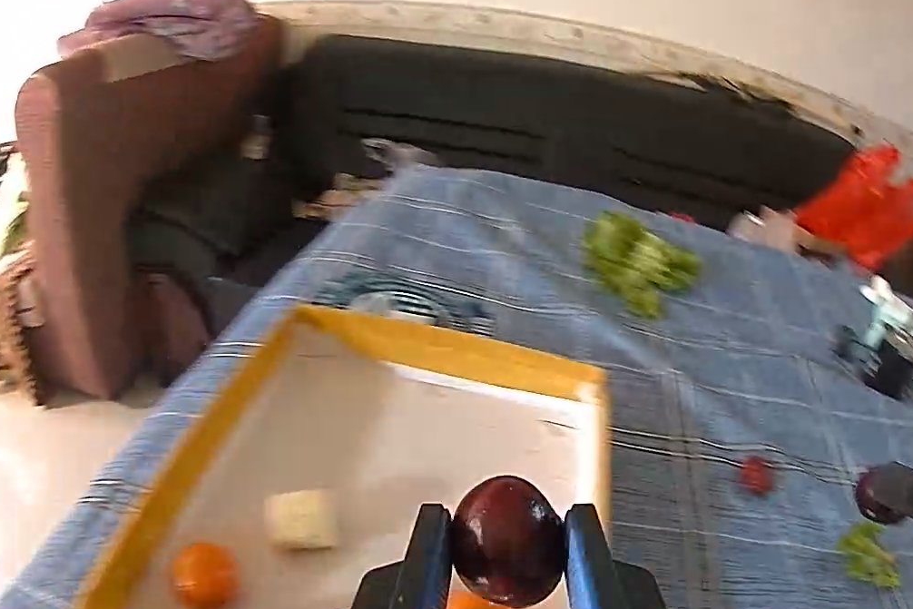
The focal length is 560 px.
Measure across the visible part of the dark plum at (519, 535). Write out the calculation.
Real size ~ 2.5 cm
Opposite edges: (460, 578), (554, 511)
Apparent size = sqrt((554 - 460)**2 + (578 - 511)**2) = 115 px
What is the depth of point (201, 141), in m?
1.269
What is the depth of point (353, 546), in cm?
29.2
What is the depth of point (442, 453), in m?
0.359
